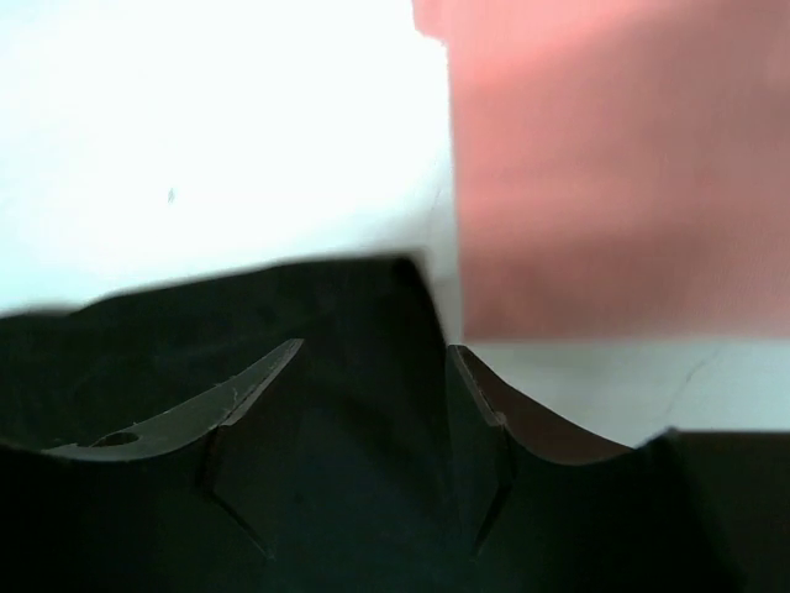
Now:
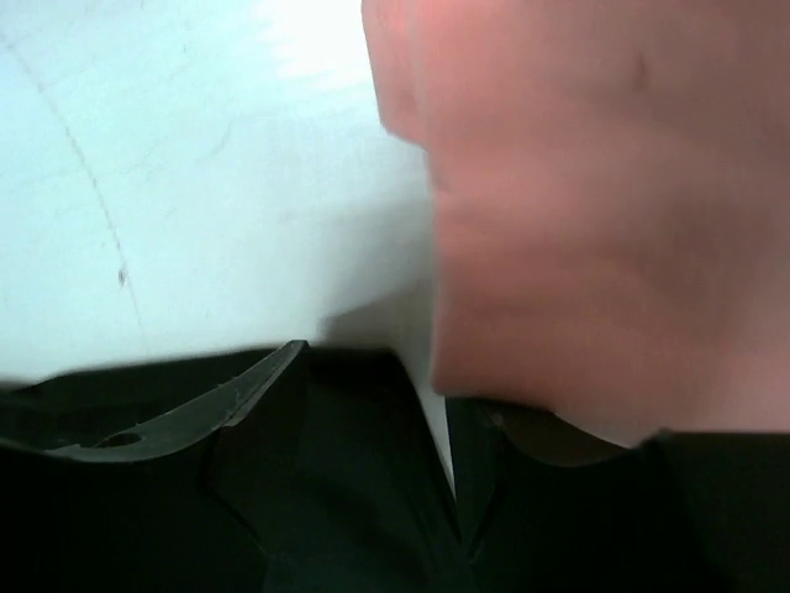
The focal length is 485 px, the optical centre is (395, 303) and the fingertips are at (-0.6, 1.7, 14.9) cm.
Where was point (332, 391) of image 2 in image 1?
[359, 298]
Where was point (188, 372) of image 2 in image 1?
[228, 290]
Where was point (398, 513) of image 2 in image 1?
[412, 423]
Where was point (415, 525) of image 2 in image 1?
[428, 435]
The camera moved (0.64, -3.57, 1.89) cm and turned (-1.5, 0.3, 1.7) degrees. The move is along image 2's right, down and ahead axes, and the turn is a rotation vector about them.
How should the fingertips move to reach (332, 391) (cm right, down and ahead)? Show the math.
Match in image 1: (359, 298)
Lens distortion: small
Corrected for the turn = (359, 298) rotated by (1.5, -0.3, -1.7) degrees = (356, 286)
Shift in y = 286 - 391 = -105 px
Pixels from centre = 286 - 303 = -17 px
Depth = (focal length * move down - pixels from centre * move ahead) / shift = (485 * (-3.57) - (-17) * 1.89) / (-105) = (-1731.45 - (-32.13)) / (-105) = -1699.32 / (-105) = 16.2 cm
Right of the camera = (x - centre x) * depth / focal length = (332 - 395) * 16.2 / 485 = -2.1 cm
Down from the camera = (y - centre y) * depth / focal length = (391 - 303) * 16.2 / 485 = 2.9 cm
Offset = (right, down, depth) - fingertips = (-2.1, 2.9, 16.2) - (-0.6, 1.7, 14.9) = (-1.5, 1.2, 1.3) cm
Between the fingers? maybe
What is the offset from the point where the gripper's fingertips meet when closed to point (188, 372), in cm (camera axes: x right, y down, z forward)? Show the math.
Match in image 1: (228, 290)
Lens distortion: small
Corrected for the turn = (228, 290) rotated by (1.5, -0.3, -1.7) degrees = (224, 282)
Shift in y = 282 - 372 = -90 px
Pixels from centre = 282 - 303 = -21 px
Depth = (focal length * move down - pixels from centre * move ahead) / shift = (485 * (-3.57) - (-21) * 1.89) / (-90) = (-1731.45 - (-39.69)) / (-90) = -1691.76 / (-90) = 18.8 cm
Right of the camera = (x - centre x) * depth / focal length = (188 - 395) * 18.8 / 485 = -8.0 cm
Down from the camera = (y - centre y) * depth / focal length = (372 - 303) * 18.8 / 485 = 2.7 cm
Offset = (right, down, depth) - fingertips = (-8.0, 2.7, 18.8) - (-0.6, 1.7, 14.9) = (-7.4, 1.0, 3.9) cm
Between the fingers? no
